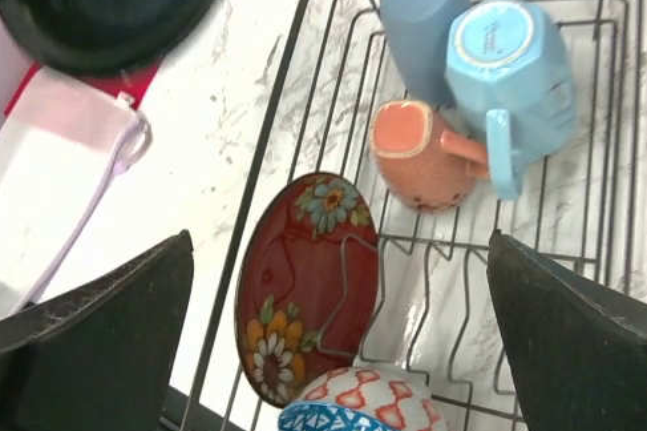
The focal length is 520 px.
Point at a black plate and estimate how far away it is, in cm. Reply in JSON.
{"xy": [110, 4], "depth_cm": 26.6}
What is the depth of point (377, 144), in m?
0.34
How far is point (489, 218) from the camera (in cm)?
40.8
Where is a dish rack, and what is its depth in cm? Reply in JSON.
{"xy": [591, 208], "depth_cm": 38.1}
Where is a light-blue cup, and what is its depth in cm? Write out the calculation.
Pixel: (509, 73)
Opposite edges: (464, 115), (570, 67)
Size in the image = sqrt((570 - 464)^2 + (115 - 67)^2) = 116 px
Actual size: about 7.0 cm
Depth = focal length * actual size / size in the image = 520 * 7.0 / 116 = 31.4 cm
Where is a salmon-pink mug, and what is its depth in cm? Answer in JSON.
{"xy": [432, 166], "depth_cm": 34.9}
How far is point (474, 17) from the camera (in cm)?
32.1
